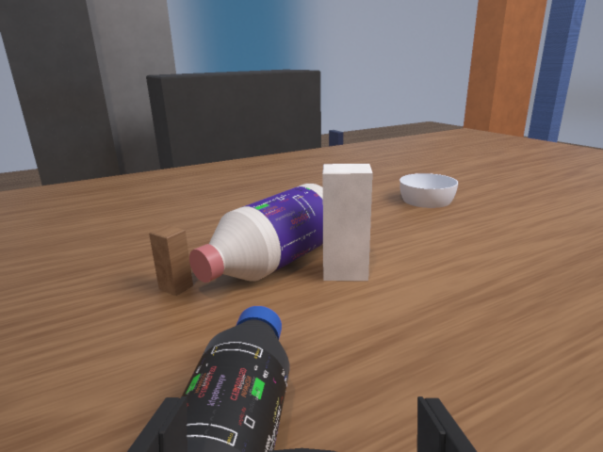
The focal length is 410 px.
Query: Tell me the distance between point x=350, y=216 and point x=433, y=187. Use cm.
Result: 30 cm
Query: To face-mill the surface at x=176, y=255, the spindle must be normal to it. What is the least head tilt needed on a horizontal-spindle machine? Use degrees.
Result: 0 degrees
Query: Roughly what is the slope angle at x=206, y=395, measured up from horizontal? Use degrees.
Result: 10 degrees
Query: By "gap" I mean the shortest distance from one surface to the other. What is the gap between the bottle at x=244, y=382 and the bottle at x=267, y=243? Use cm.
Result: 7 cm
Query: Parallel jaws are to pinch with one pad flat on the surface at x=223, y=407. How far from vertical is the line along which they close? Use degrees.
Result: 11 degrees
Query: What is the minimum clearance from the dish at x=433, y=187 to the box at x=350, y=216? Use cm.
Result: 19 cm
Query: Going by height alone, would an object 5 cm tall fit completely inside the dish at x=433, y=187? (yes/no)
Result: no
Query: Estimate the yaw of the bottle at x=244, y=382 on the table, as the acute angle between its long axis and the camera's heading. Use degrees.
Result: 7 degrees
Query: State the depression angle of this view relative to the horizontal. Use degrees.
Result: 22 degrees
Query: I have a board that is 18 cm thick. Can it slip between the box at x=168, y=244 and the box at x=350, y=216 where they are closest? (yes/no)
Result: no
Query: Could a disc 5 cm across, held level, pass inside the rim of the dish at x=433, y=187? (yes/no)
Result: yes
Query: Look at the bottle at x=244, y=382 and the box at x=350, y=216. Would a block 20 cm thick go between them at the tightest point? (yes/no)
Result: no
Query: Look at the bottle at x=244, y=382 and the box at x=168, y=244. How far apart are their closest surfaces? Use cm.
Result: 11 cm
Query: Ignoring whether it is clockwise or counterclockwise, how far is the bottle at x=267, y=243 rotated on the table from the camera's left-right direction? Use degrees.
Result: 50 degrees
